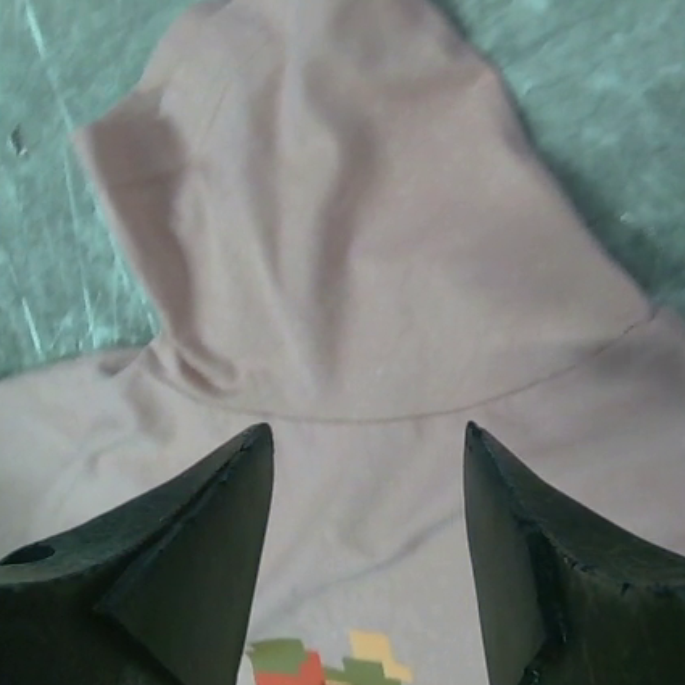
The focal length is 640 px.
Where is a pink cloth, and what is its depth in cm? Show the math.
Pixel: (355, 247)
Edges: (79, 133), (484, 670)
Apparent span = √((484 - 79)² + (670 - 133)²) = 673 px
Real span ≈ 25.1 cm
Depth = focal length · real span / apparent span = 640 · 25.1 / 673 = 23.9 cm
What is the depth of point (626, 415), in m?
0.19
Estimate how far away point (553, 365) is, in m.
0.19
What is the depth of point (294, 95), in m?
0.20
